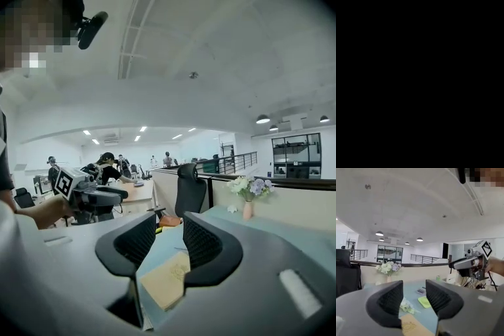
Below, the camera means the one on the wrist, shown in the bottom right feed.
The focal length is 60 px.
- depth of the point at (390, 225)
(Unit: meters)
- approximately 4.11 metres
- Can you tell how far the point at (427, 276) is from the camera? (Unit: meters)
- approximately 1.08 metres
- distance the point at (354, 259) and the point at (427, 276)
(Unit: meters)
- approximately 4.85 metres
- Could you tell me how far apart the point at (408, 214) and the point at (390, 225) really are? (Unit: meters)
- approximately 1.79 metres
- Need the farther of the point at (375, 273) and the point at (354, 259) from the camera.
- the point at (354, 259)
- Is the point at (449, 251) farther from the camera than the point at (408, 214), or is it the other way around?
- the point at (449, 251)
- What is the distance between the camera and the point at (447, 288)? (Unit: meters)
- approximately 0.07 metres
